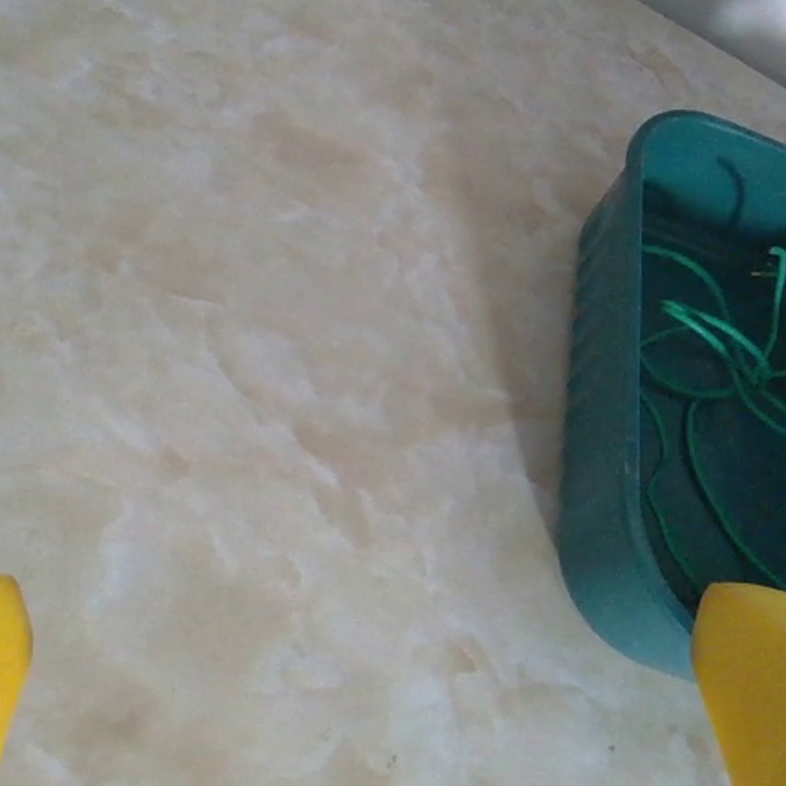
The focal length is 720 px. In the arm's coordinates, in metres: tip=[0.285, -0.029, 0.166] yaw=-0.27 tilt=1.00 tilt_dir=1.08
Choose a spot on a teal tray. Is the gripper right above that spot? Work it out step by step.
Teal tray: at (605, 459)
Spot straight below the gripper: (200, 693)
Offset right in the image ≈ 0.121 m
Offset up in the image ≈ 0.071 m
Image right, in the arm's axes = (cos(yaw), sin(yaw)) = (cos(-0.27), sin(-0.27)) = (0.964, -0.267)
Image up, in the arm's axes = (-sin(yaw), cos(yaw)) = (0.267, 0.964)
Move = offset right * image right + offset up * image up = 0.121 * (0.964, -0.267) + 0.071 * (0.267, 0.964) = (0.136, 0.036) m
Goal = tip + move = (0.285, -0.029) + (0.136, 0.036) = (0.421, 0.007) m
Distance to move = sqrt(0.136^2 + 0.036^2) = 0.141 m
Lined up (within 0.02 m)? 0.141 >= 0.02, so no
